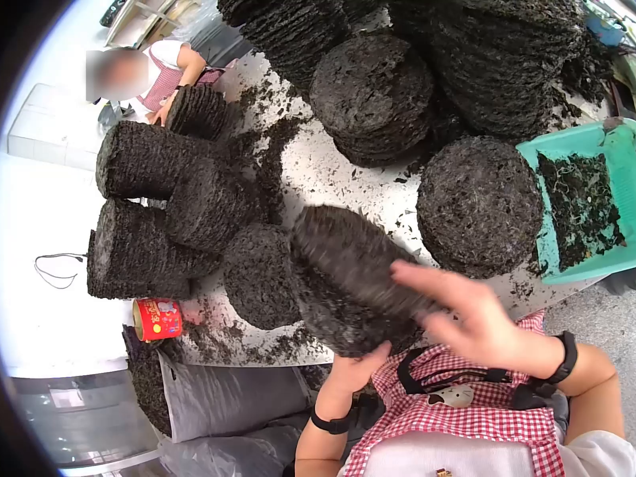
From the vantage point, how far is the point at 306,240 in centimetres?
22.4

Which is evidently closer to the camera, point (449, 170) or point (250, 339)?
point (449, 170)

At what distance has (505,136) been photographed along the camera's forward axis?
0.971 ft

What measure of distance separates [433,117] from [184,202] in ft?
1.763

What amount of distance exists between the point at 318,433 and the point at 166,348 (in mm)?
857

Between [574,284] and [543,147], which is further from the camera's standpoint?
[543,147]

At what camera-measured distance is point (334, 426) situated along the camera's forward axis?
0.286 m

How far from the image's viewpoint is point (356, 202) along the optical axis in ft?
1.542

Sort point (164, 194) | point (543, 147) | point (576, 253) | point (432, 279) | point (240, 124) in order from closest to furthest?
1. point (432, 279)
2. point (576, 253)
3. point (543, 147)
4. point (164, 194)
5. point (240, 124)

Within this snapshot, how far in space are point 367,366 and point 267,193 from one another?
451mm

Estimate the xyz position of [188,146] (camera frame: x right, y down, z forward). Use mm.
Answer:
(-370, -252, 577)

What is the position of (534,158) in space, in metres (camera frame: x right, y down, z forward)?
(0.366, -0.148, 0.281)

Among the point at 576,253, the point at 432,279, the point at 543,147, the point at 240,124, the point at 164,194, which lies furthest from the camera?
the point at 240,124

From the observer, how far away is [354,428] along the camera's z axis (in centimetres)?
31.1

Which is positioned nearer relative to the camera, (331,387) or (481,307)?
(481,307)

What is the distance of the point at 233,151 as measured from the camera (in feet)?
2.223

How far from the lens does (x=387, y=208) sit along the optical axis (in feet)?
1.433

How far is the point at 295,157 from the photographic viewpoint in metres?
0.563

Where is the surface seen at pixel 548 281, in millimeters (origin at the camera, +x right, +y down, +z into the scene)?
(377, 70, 264)

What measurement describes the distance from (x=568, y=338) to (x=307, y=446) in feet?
1.319

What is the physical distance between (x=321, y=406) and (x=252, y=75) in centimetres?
95.7

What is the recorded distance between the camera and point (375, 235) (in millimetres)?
328

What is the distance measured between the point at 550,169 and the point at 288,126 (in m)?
0.590
